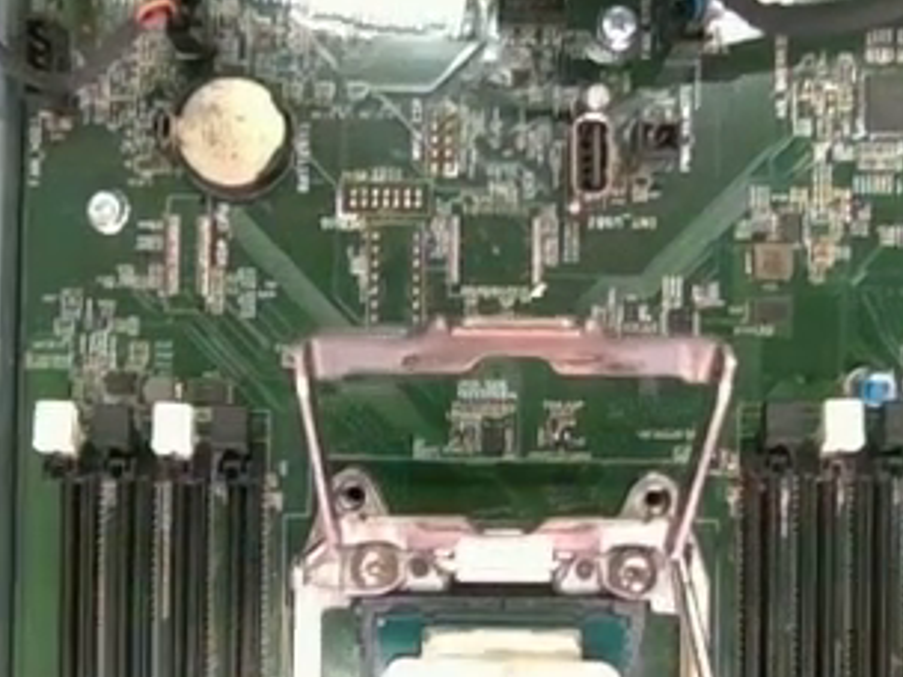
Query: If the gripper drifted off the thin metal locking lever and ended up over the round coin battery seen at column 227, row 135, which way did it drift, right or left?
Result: Left.
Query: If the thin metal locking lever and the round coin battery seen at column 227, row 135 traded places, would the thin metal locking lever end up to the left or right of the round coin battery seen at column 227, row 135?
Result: Left.
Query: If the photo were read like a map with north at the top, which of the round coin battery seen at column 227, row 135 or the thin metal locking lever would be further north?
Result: The round coin battery.
